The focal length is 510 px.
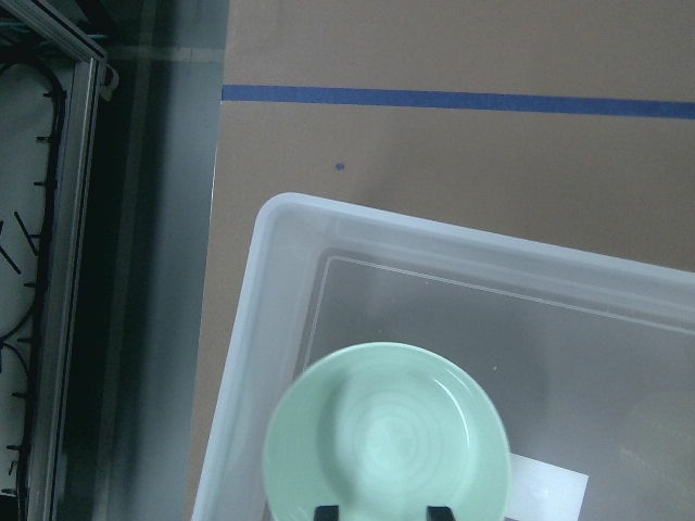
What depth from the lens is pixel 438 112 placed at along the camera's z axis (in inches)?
11.93

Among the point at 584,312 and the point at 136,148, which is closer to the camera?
the point at 584,312

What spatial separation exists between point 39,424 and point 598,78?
1219 millimetres

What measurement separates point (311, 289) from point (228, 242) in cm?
6.0

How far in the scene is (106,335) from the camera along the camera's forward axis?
116.2 cm

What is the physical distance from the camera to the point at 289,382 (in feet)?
0.979

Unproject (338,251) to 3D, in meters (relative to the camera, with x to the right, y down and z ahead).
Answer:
(-0.006, -0.007, 0.300)

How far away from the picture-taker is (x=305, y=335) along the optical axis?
0.985 feet

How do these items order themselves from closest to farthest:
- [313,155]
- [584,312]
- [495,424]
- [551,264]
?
[551,264], [495,424], [584,312], [313,155]

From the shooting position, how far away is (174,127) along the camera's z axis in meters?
1.189

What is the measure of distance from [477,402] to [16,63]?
129.7 centimetres

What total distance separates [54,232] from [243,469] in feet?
3.420

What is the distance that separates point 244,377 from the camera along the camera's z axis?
21.7cm

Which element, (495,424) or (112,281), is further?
(112,281)

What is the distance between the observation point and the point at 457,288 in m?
0.292

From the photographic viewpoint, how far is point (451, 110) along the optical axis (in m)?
0.302

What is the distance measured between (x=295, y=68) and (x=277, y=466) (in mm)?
232

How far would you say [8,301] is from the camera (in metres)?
1.115

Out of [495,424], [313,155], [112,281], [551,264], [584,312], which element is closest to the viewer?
[551,264]

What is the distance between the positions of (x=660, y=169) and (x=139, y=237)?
1.107 meters

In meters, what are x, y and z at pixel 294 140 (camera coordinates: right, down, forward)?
(-0.033, -0.076, 0.312)

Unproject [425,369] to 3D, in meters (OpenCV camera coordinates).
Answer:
(0.043, 0.059, 0.281)

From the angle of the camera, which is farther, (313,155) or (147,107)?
(147,107)
